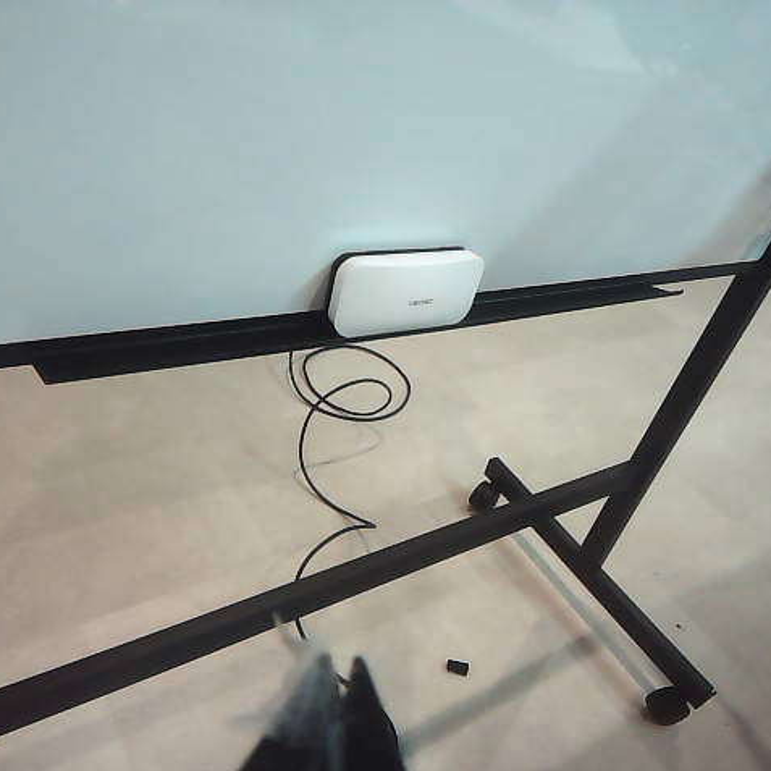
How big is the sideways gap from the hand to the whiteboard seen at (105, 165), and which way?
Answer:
159mm to the left
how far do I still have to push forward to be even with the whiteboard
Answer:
344mm
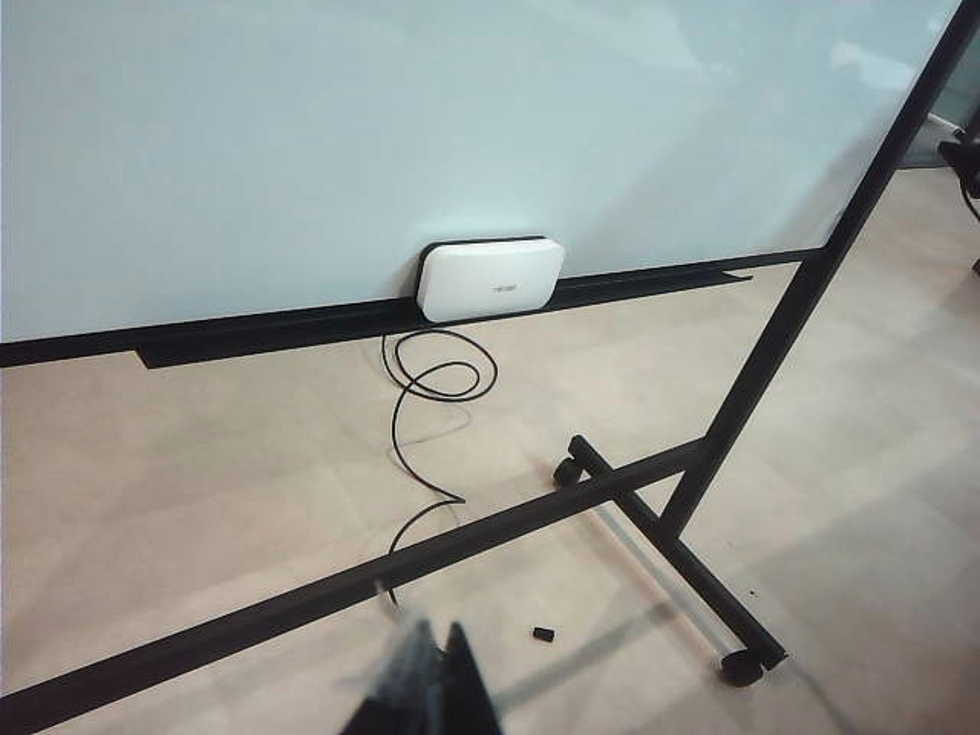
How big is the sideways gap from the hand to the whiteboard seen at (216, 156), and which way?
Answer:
159mm to the left
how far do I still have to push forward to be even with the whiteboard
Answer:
346mm
